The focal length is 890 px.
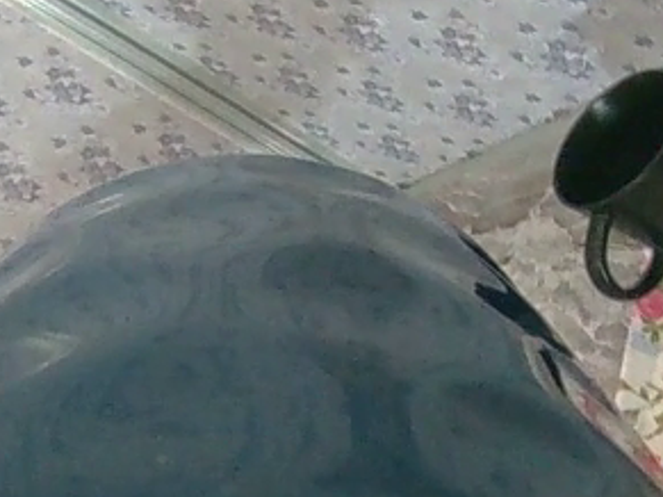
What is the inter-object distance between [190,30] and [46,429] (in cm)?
84.2

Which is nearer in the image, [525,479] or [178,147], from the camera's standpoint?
[525,479]

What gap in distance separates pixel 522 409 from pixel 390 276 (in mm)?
19

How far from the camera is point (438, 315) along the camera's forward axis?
83 millimetres

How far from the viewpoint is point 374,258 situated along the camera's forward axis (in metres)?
0.089

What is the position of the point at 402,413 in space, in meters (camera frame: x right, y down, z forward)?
(0.005, 0.013, 0.068)

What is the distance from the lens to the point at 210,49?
0.882 m

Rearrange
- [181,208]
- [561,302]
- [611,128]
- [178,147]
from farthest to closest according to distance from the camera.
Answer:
[178,147], [561,302], [611,128], [181,208]

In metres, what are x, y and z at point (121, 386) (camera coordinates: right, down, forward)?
(-0.016, 0.011, 0.066)

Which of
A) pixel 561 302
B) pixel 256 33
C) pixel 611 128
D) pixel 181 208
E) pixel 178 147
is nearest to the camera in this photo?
pixel 181 208

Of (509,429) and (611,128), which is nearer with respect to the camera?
(509,429)

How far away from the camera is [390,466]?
0.063 meters

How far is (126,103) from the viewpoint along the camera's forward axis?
894 millimetres

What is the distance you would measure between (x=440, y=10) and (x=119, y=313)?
70.7cm

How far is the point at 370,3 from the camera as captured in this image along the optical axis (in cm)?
76.1

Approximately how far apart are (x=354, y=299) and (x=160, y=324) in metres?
0.018

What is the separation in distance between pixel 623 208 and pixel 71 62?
58.2cm

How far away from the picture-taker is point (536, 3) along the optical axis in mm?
709

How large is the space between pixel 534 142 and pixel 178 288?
29.80 inches

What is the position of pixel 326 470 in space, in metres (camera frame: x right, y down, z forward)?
(0.000, 0.015, 0.061)

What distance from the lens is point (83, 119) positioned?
865mm

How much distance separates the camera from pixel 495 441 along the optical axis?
0.069 metres

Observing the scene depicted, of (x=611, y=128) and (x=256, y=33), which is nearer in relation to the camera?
(x=611, y=128)
